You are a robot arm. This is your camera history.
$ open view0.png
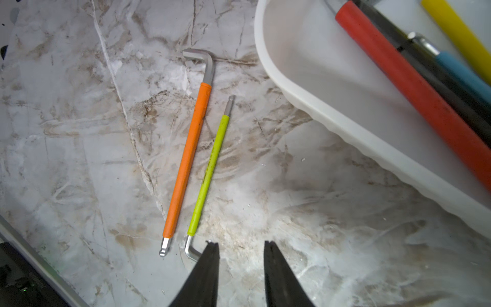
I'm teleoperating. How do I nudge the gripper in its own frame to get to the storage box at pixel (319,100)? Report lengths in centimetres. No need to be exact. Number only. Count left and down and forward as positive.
[-4, -7, 3]

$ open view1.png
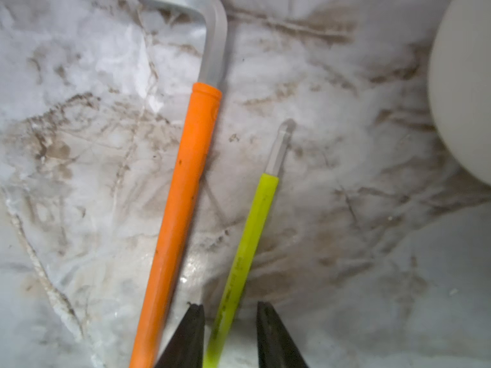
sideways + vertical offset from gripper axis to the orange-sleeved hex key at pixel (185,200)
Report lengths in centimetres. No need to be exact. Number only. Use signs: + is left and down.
[2, -5]

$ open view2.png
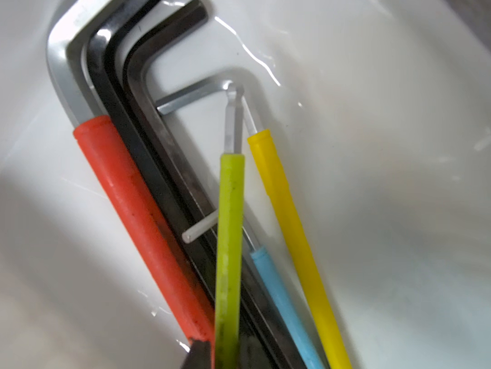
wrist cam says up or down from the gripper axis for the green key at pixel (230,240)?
up

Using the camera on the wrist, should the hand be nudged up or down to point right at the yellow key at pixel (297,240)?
up

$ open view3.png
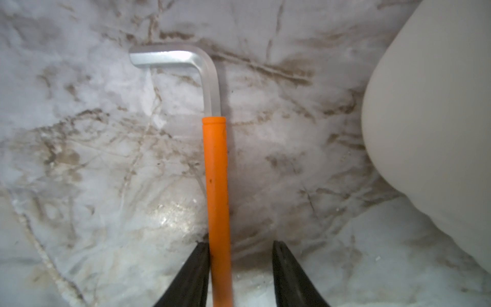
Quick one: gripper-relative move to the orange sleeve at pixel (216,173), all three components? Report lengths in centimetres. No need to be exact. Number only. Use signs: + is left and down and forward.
[1, -4, 1]

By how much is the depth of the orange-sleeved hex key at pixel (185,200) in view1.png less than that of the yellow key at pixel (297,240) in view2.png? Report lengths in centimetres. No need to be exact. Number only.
3

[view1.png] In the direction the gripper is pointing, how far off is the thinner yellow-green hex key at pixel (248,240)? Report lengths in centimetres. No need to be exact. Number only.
1

